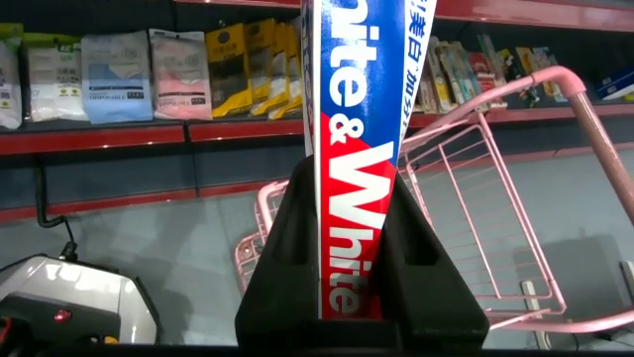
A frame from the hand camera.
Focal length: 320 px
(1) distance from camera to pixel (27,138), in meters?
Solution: 0.645 m.
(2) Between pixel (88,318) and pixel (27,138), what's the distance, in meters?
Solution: 0.466 m.
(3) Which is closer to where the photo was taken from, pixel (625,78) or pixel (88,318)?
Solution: Pixel (88,318).
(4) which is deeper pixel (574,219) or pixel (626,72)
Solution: Pixel (574,219).
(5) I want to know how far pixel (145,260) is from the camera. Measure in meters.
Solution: 1.085 m.
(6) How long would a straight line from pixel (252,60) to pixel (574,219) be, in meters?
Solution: 1.899 m.
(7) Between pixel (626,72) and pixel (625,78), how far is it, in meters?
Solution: 0.022 m.
